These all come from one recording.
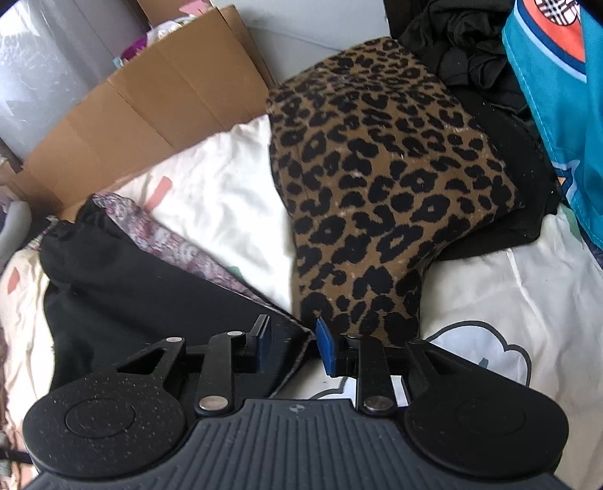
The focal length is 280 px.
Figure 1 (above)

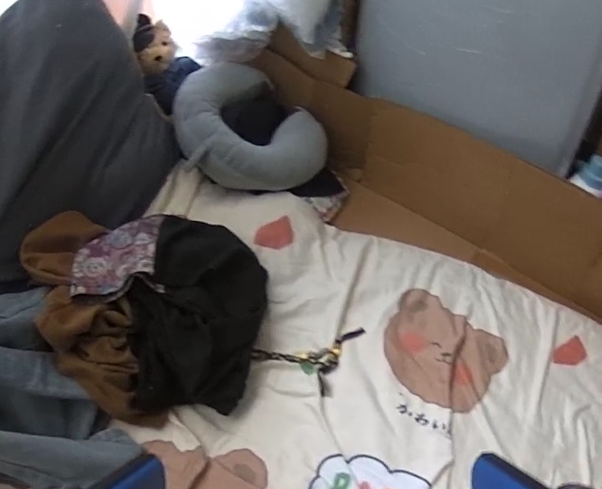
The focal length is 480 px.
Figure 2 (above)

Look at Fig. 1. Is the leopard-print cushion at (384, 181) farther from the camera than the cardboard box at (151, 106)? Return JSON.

{"result": false}

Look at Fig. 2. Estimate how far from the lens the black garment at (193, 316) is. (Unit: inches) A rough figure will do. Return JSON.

{"result_in": 24}

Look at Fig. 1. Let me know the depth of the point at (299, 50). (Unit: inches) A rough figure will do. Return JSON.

{"result_in": 13}

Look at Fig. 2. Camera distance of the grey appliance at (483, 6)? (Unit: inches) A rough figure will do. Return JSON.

{"result_in": 26}

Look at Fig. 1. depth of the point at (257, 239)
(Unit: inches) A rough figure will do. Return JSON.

{"result_in": 11}

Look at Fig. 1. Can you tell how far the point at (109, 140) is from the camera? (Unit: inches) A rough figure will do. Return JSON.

{"result_in": 18}

